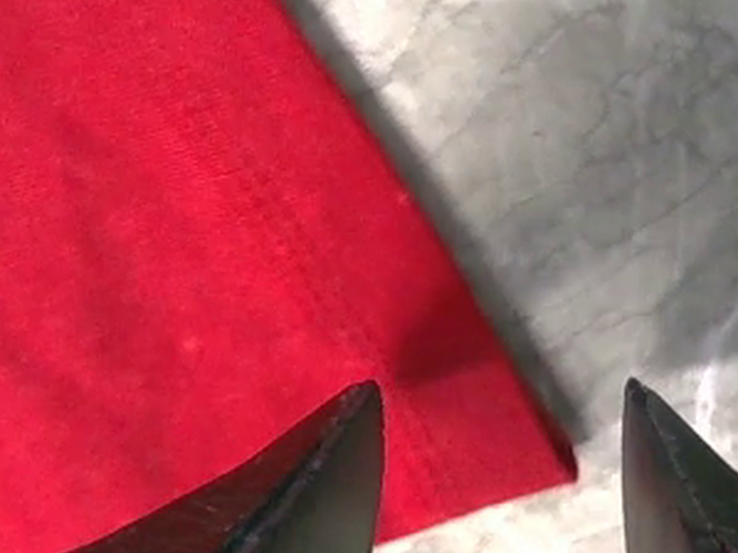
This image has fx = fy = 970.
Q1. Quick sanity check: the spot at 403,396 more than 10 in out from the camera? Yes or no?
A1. no

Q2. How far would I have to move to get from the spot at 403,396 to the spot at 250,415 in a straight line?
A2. 28 mm

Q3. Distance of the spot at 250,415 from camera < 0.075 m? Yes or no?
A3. no

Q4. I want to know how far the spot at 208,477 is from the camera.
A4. 181 mm

